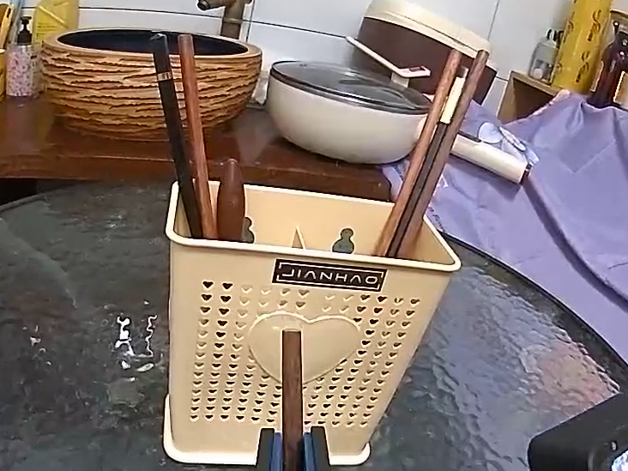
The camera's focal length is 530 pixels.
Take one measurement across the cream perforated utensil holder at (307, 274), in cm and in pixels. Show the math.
Physical size ≈ 13.2 cm
Edges: (169, 323), (426, 329)
Size in the image = √((426 - 169)² + (329 - 323)²) = 257 px
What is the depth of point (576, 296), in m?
0.76
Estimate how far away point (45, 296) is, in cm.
42.2
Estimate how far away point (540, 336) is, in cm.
52.3
